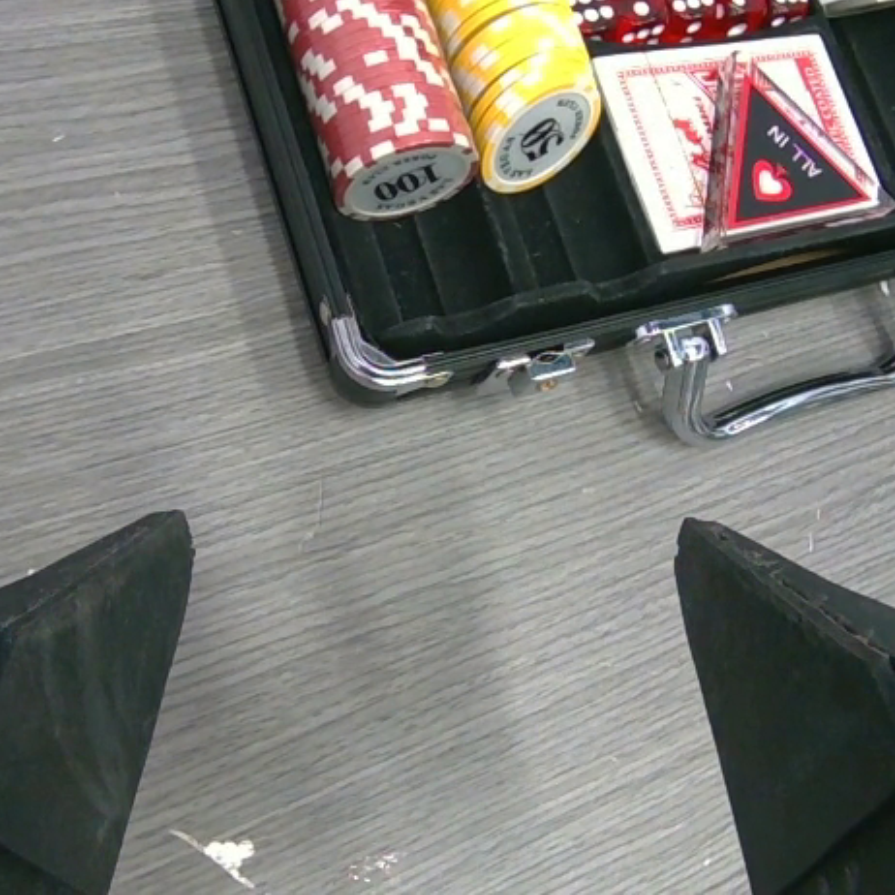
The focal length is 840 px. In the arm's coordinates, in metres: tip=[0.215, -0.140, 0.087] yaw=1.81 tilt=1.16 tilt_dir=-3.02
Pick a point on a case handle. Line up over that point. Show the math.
Case handle: pixel (688, 338)
Spot straight below the gripper: (351, 579)
Offset right in the picture ≈ 0.086 m
Offset up in the picture ≈ 0.065 m
Picture right, in the arm's axes = (cos(yaw), sin(yaw)) = (cos(1.81), sin(1.81)) = (-0.237, 0.972)
Picture up, in the arm's axes = (-sin(yaw), cos(yaw)) = (-0.972, -0.237)
Move = offset right × picture right + offset up × picture up = 0.086 × (-0.237, 0.972) + 0.065 × (-0.972, -0.237) = (-0.084, 0.068) m
New position = tip + move = (0.215, -0.140) + (-0.084, 0.068) = (0.131, -0.072) m
Length of the move = √((-0.084)² + 0.068²) = 0.108 m
Lined up to begin with (within 0.02 m)? 0.108 ≥ 0.02, so no
